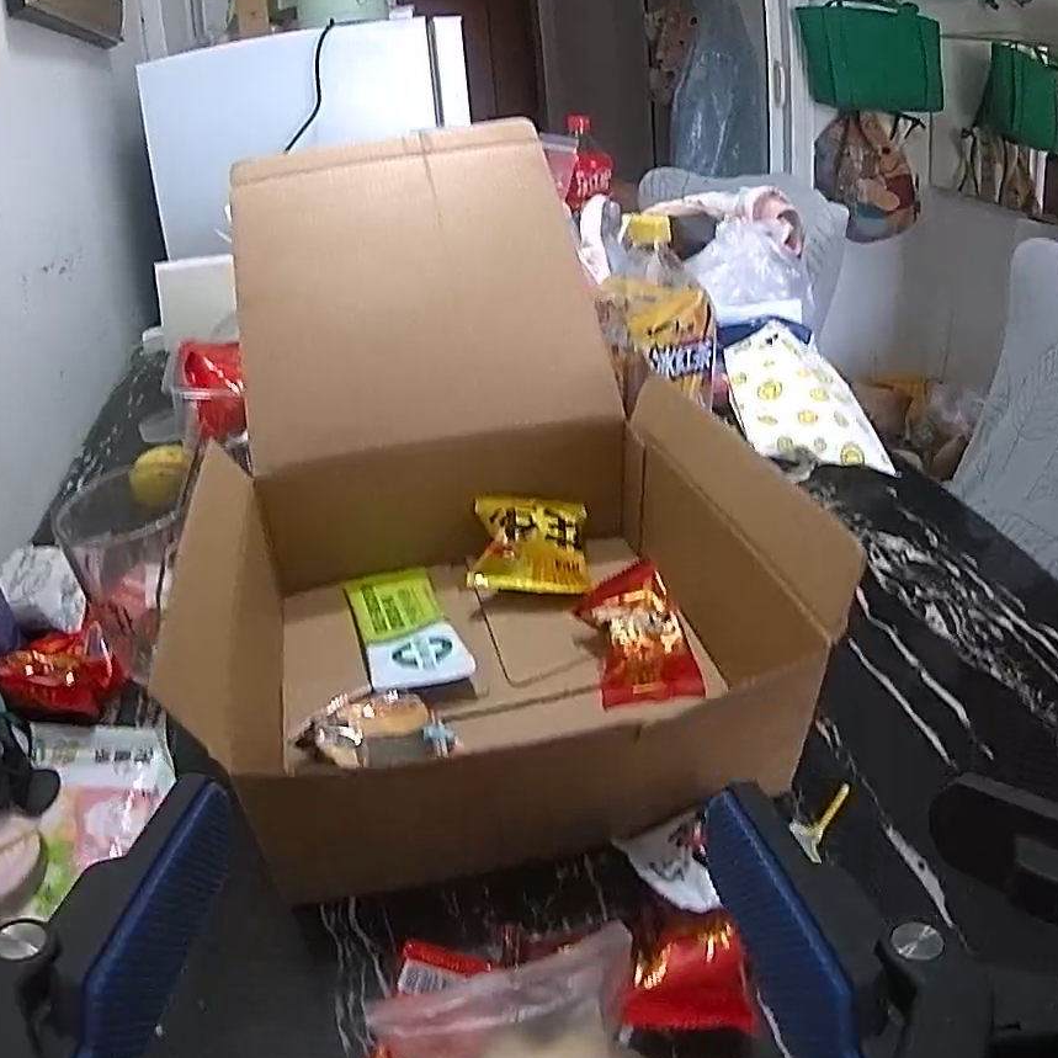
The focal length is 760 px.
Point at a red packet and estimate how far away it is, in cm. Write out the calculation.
Location: (644, 639)
Opposite edges: (600, 649), (682, 625)
Size in the image = √((682 - 600)² + (649 - 625)²) = 85 px
True size ≈ 4.6 cm
Depth = focal length · true size / size in the image = 760 · 4.6 / 85 = 41.1 cm
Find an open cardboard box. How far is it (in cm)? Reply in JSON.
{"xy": [500, 801], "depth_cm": 26.9}
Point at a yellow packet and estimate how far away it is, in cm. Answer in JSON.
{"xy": [527, 548], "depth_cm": 44.4}
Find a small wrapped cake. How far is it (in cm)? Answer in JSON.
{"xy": [371, 727], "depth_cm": 34.6}
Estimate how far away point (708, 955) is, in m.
0.227
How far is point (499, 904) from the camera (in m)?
0.291
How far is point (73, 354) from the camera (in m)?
0.790
